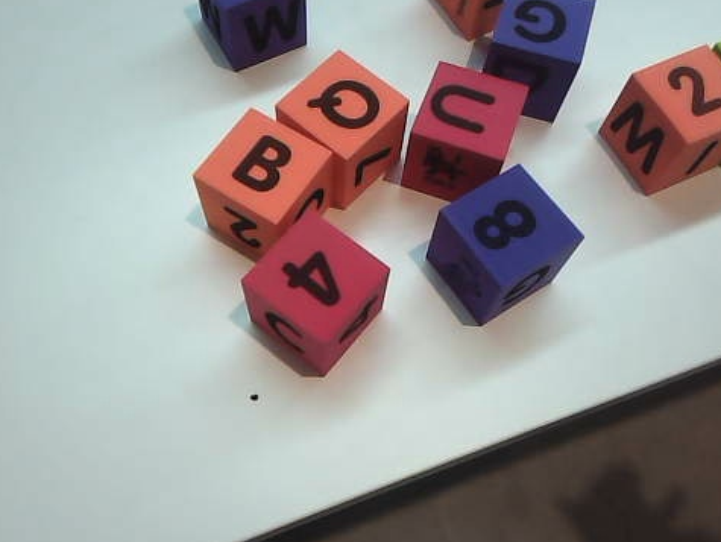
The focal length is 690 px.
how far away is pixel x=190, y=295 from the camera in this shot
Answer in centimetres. 36.6 centimetres
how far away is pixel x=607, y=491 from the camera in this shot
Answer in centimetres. 106.4 centimetres
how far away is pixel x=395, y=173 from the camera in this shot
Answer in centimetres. 40.4 centimetres
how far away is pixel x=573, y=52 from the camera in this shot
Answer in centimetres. 38.3 centimetres
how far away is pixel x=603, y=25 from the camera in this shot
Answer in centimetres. 46.0 centimetres
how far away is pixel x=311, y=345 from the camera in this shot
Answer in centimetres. 31.9 centimetres
